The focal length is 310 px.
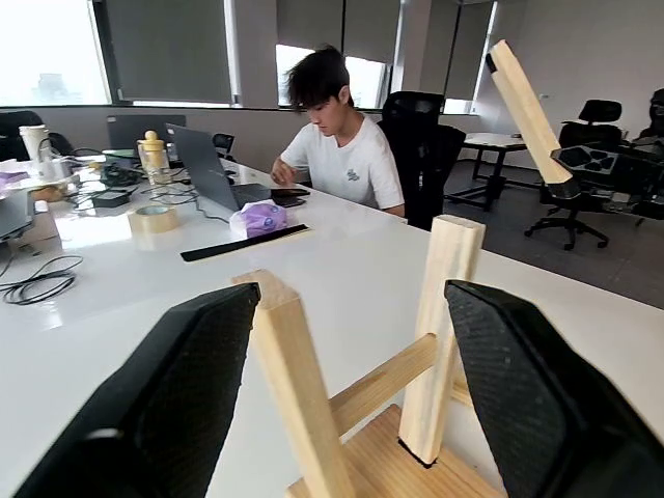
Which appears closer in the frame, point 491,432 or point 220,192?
point 491,432

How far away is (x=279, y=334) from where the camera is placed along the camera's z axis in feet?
0.47

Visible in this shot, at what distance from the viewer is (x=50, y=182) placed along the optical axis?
0.98m

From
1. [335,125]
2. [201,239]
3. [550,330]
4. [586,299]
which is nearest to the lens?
[550,330]

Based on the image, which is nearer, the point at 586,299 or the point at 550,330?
the point at 550,330

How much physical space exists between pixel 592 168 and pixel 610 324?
13.95 inches

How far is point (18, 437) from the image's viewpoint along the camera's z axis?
30.9cm

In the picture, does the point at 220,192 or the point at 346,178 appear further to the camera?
the point at 346,178

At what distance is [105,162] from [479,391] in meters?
1.52

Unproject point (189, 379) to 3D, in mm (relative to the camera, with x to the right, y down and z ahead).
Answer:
(-30, 22, 63)

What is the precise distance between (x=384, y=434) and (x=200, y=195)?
1.00 m

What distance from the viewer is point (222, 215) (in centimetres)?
91.7

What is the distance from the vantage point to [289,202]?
1.04m

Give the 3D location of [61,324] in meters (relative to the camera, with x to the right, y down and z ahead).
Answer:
(-0.418, 0.082, 0.468)

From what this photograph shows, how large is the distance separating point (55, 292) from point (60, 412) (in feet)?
0.99

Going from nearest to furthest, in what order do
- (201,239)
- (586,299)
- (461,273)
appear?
(461,273), (586,299), (201,239)

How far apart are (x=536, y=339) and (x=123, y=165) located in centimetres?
147.9

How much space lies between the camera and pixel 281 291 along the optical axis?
15.1cm

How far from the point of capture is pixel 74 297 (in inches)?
20.84

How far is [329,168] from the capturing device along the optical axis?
3.966ft

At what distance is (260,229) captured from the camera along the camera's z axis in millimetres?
776

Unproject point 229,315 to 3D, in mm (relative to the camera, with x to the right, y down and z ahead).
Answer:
(-29, 12, 81)

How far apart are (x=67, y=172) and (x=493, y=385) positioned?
1482 mm
